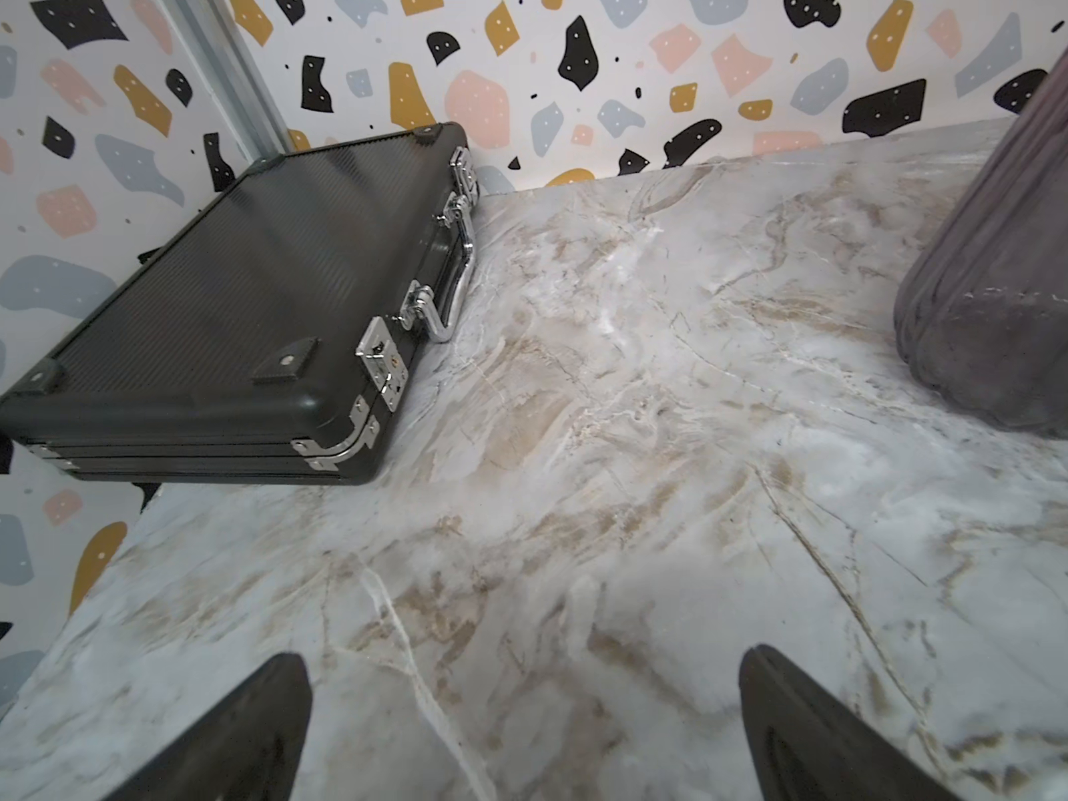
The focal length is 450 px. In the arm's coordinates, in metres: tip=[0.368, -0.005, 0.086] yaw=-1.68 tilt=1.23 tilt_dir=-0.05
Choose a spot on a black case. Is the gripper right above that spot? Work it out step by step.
Black case: pixel (233, 371)
Going straight down, the gripper lands at: (562, 743)
Offset right in the picture: about -0.139 m
Offset up in the picture: about 0.132 m
Picture right, in the arm's axes = (cos(yaw), sin(yaw)) = (cos(-1.68), sin(-1.68)) = (-0.109, -0.994)
Picture up, in the arm's axes = (-sin(yaw), cos(yaw)) = (0.994, -0.109)
Move = offset right * picture right + offset up * picture up = -0.139 * (-0.109, -0.994) + 0.132 * (0.994, -0.109) = (0.146, 0.124) m
Target = tip + move = (0.368, -0.005) + (0.146, 0.124) = (0.514, 0.119) m
Distance to move = sqrt(0.146^2 + 0.124^2) = 0.192 m
Lined up (within 0.02 m)? 0.192 >= 0.02, so no
